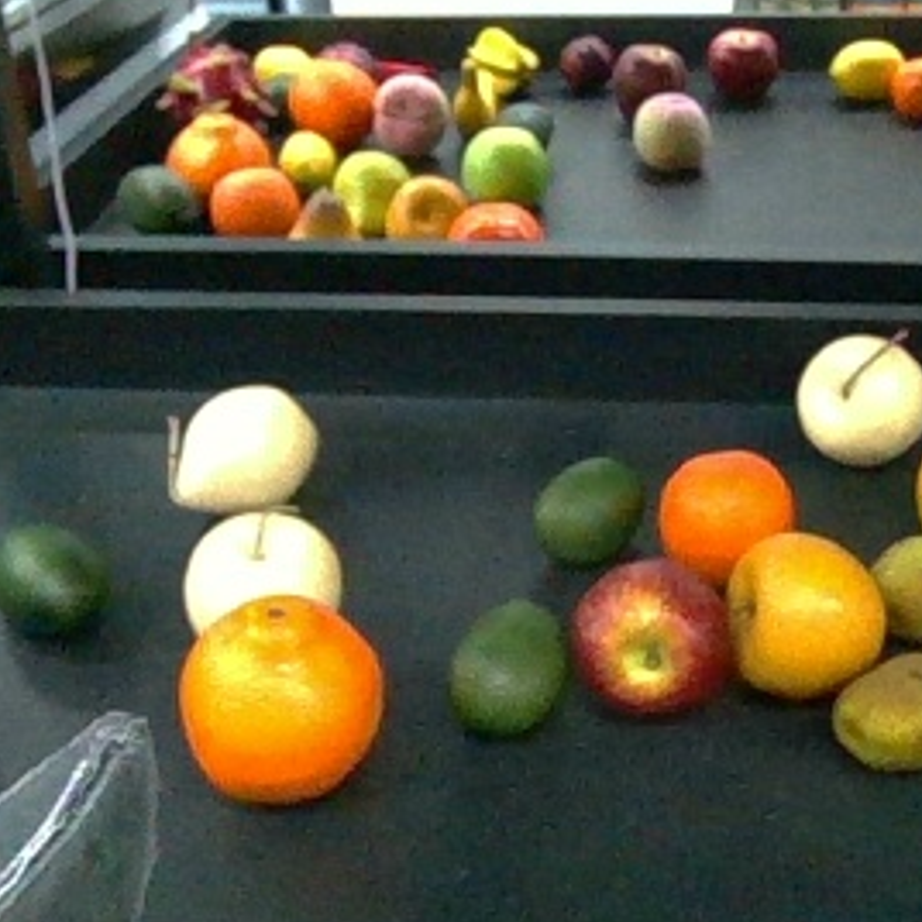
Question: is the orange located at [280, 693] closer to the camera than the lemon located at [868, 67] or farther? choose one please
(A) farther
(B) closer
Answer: B

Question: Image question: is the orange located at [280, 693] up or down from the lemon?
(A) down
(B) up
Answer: A

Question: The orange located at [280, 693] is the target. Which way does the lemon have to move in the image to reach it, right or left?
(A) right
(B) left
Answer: B

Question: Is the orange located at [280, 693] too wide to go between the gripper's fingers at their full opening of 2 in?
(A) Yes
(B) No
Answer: A

